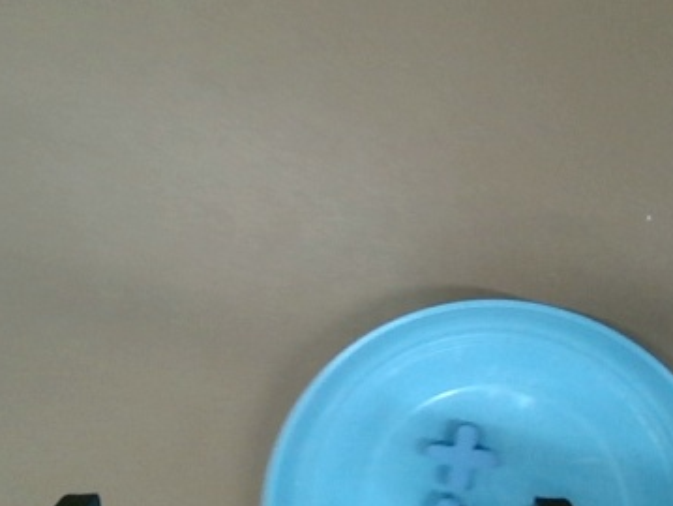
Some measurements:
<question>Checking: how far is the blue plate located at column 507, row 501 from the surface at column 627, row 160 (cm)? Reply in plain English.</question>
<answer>The real-world distance between the blue plate located at column 507, row 501 and the surface at column 627, row 160 is approximately 16.0 centimeters.</answer>
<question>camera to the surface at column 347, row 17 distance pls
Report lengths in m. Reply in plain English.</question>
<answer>Measured from the camera, the surface at column 347, row 17 is 0.337 meters away.</answer>
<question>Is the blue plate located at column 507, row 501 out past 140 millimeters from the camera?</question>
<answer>yes</answer>
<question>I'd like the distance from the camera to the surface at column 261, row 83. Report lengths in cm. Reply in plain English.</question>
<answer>The z-distance from the camera to the surface at column 261, row 83 is 34.4 centimeters.</answer>
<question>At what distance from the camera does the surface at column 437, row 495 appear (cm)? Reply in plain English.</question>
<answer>In camera coordinates, the surface at column 437, row 495 has a depth of 32.3 centimeters.</answer>
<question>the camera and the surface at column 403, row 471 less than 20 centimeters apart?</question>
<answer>no</answer>
